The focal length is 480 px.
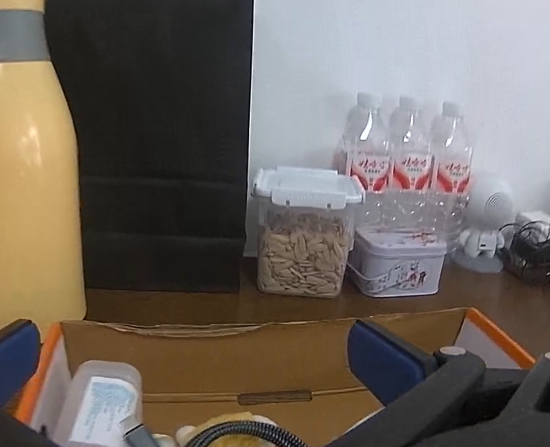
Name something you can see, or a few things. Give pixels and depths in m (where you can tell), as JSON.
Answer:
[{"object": "braided cable", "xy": [250, 426]}, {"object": "pale blue label", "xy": [101, 403], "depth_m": 0.243}]

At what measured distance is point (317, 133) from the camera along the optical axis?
63.2 centimetres

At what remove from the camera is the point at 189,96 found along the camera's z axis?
18.99 inches

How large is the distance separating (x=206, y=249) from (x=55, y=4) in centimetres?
31.8

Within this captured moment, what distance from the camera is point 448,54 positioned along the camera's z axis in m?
0.630

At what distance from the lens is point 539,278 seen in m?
0.635

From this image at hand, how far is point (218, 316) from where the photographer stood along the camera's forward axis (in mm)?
499

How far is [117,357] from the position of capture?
0.327 m

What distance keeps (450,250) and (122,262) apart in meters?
0.447

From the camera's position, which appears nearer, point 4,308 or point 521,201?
point 4,308

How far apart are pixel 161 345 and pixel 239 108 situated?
26.3 centimetres

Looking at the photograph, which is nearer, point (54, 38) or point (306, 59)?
point (54, 38)

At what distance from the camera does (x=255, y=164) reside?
63.1 cm

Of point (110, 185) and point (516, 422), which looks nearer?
point (516, 422)

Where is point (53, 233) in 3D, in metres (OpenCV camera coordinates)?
(-0.190, 0.009, 0.386)

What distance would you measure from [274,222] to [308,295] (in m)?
0.098

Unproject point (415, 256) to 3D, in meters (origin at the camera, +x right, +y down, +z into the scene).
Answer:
(0.168, 0.040, 0.560)

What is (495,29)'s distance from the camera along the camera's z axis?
0.630 metres
